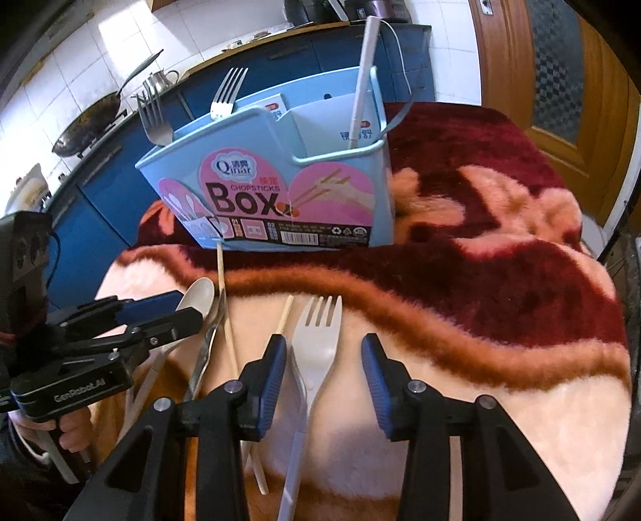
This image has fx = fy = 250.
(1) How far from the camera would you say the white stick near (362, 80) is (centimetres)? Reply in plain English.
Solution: The depth of the white stick near (362, 80) is 10.8 centimetres.
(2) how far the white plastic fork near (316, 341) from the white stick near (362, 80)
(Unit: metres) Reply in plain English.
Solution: The 3D distance between the white plastic fork near (316, 341) and the white stick near (362, 80) comes to 0.153 metres.
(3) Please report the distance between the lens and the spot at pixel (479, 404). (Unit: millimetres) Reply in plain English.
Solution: In this image, the depth of the spot at pixel (479, 404) is roughly 63 millimetres.
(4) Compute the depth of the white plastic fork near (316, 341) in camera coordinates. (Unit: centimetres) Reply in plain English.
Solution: The white plastic fork near (316, 341) lies at roughly 12.8 centimetres from the camera.
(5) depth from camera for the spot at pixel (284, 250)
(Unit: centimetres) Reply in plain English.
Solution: The distance between the lens and the spot at pixel (284, 250) is 18.0 centimetres.
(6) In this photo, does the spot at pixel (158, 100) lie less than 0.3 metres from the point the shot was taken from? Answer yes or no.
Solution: yes
